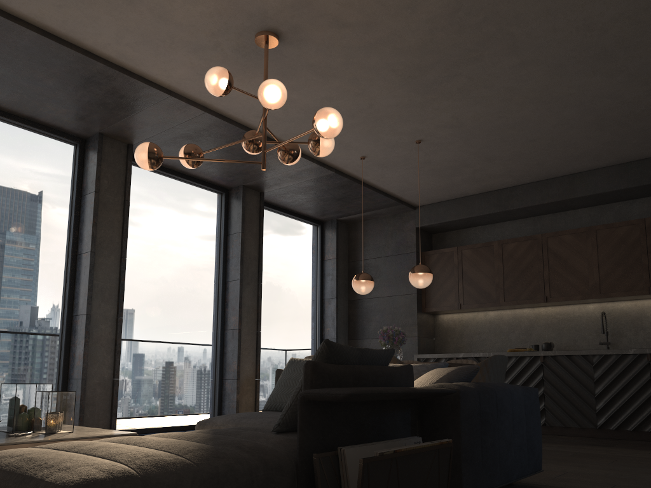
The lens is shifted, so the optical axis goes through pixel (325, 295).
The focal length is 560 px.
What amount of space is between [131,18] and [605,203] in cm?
567

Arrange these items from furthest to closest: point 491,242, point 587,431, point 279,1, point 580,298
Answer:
point 491,242 → point 580,298 → point 587,431 → point 279,1

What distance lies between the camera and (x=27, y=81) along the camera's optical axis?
4.59m

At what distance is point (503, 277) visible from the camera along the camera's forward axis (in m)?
7.21

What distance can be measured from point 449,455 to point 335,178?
4.88 metres

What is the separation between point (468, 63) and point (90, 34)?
2829 millimetres

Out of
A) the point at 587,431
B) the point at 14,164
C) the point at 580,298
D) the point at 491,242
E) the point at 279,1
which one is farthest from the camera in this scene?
the point at 491,242

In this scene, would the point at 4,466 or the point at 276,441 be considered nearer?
the point at 4,466

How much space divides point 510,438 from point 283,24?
10.1ft

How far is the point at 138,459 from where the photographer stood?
176cm

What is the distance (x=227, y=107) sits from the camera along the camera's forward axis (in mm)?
5101

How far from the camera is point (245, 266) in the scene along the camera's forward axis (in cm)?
695

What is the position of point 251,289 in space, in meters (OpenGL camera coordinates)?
(-0.92, 0.08, -7.00)

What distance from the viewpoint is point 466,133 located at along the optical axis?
562cm

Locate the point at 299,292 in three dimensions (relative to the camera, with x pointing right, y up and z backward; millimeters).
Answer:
(-381, 41, -8108)

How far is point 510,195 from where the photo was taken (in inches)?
281

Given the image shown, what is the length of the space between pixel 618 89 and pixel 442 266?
11.3 ft

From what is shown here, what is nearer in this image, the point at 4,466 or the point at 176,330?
the point at 4,466

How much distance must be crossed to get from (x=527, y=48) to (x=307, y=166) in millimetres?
2827

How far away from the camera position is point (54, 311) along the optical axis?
5.33 m

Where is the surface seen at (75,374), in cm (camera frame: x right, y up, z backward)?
(-233, -74, -525)

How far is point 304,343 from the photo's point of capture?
810 centimetres
